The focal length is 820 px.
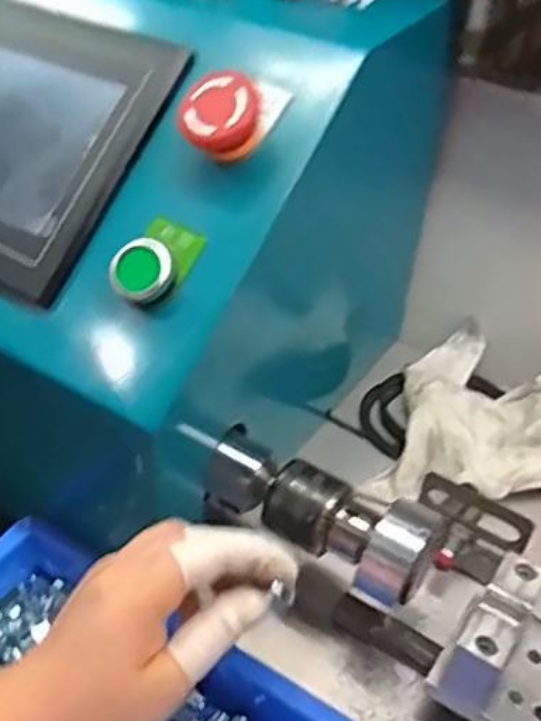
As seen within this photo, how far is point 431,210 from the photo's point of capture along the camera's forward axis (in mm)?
569

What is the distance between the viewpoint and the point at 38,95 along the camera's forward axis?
42.4cm

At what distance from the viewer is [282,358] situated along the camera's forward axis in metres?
0.590

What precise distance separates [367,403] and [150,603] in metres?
0.297

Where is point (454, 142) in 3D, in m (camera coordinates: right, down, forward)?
(0.117, -0.139, 0.544)

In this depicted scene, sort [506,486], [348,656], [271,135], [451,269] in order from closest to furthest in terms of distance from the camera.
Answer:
[271,135], [348,656], [506,486], [451,269]

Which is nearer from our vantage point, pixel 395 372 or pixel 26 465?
pixel 26 465

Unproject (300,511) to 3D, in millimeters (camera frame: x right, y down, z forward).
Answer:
(14, 73, 401)

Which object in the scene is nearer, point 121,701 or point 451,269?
point 121,701

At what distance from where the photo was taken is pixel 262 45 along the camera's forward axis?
41.5 centimetres

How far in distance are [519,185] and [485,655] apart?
12.62 inches

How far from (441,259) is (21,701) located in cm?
40.1

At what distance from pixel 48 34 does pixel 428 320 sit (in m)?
0.321

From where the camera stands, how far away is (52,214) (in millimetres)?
398

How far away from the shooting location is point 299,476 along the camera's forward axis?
41.2 cm

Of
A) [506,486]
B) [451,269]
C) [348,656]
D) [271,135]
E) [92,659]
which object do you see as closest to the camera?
[92,659]

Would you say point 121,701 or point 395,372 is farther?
point 395,372

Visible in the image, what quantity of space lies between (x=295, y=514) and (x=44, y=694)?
144 millimetres

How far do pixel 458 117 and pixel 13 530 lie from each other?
0.371 metres

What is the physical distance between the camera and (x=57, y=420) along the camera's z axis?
1.742ft

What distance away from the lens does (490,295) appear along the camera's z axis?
1.973 feet

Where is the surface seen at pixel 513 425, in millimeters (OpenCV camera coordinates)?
(151, 41, 534)

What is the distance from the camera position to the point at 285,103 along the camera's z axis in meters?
0.394
